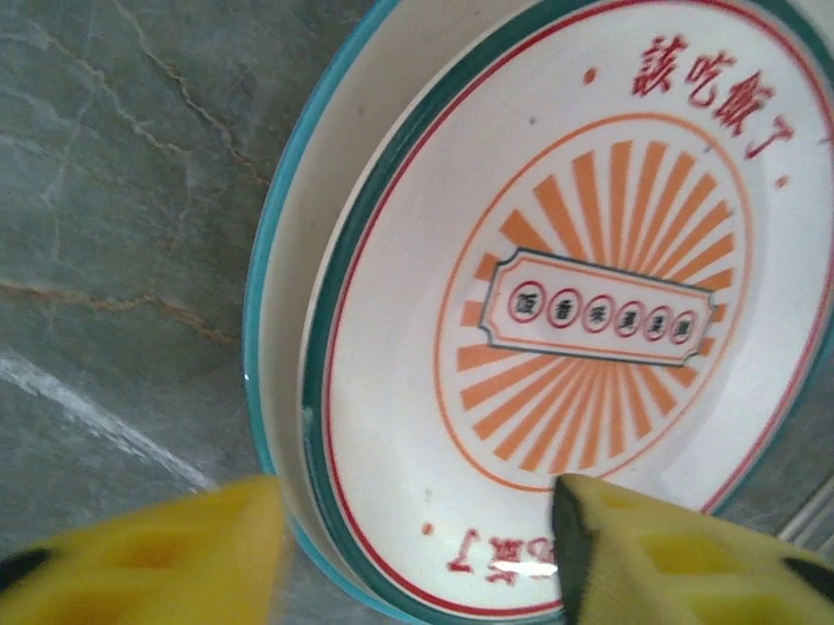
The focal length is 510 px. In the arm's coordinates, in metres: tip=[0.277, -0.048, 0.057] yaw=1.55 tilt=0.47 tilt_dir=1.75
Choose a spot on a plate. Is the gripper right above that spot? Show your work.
Plate: pixel (577, 267)
Spot straight below the gripper: (363, 427)
Gap right in the picture ≈ 0.062 m
Gap up in the picture ≈ 0.028 m
Picture right, in the arm's axes = (cos(yaw), sin(yaw)) = (cos(1.55), sin(1.55)) = (0.021, 1.000)
Picture up, in the arm's axes = (-sin(yaw), cos(yaw)) = (-1.000, 0.021)
Move = gap right · picture right + gap up · picture up = 0.062 · (0.021, 1.000) + 0.028 · (-1.000, 0.021) = (-0.027, 0.063) m
Target = tip + move = (0.277, -0.048) + (-0.027, 0.063) = (0.250, 0.015) m
Distance to move = √((-0.027)² + 0.063²) = 0.069 m
Lined up (within 0.02 m)? 0.069 ≥ 0.02, so no
